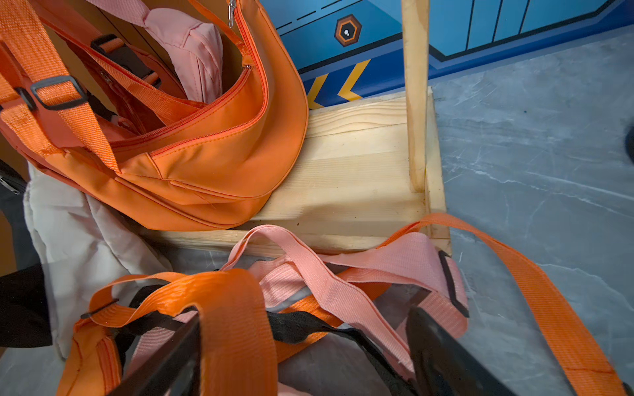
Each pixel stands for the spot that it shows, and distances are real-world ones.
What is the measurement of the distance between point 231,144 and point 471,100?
1.188 feet

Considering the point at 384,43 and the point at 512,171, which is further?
the point at 384,43

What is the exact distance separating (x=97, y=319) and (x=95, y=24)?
0.338 m

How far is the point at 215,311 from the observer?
9.3 centimetres

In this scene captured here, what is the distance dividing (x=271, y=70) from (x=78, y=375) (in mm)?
411

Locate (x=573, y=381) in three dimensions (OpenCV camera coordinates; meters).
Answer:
(0.195, 0.130, 0.164)

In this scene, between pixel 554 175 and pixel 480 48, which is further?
pixel 480 48

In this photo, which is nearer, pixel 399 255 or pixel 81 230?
pixel 399 255

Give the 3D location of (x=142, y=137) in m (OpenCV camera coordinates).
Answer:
(-0.207, -0.065, 0.273)

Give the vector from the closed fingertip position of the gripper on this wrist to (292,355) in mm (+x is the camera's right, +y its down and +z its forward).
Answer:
(-20, 116, 149)

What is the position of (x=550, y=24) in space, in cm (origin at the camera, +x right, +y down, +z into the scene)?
(38.2, -24.9, 35.1)

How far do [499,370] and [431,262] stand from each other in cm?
11.0

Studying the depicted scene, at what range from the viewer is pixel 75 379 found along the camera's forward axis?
25.2 cm

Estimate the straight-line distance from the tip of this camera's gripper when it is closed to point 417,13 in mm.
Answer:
183

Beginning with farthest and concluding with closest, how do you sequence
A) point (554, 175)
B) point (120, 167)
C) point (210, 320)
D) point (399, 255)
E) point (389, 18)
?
point (389, 18), point (554, 175), point (120, 167), point (399, 255), point (210, 320)

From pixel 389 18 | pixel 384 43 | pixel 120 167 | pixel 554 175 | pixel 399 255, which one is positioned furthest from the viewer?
pixel 384 43

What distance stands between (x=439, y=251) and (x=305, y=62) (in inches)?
15.53

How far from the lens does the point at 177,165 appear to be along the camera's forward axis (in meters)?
0.245

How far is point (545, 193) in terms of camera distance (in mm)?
243

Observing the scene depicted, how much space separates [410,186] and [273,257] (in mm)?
212

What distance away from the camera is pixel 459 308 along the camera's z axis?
169mm

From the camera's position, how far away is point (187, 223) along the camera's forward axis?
285mm

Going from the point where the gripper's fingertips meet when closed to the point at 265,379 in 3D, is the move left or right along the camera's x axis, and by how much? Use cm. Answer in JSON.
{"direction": "left", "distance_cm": 1.9}

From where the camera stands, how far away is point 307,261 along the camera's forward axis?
0.759ft

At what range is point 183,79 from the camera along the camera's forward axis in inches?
13.03

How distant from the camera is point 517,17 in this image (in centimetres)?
34.9

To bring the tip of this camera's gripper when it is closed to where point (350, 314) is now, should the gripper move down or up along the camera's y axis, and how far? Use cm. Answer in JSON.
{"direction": "down", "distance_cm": 5.1}
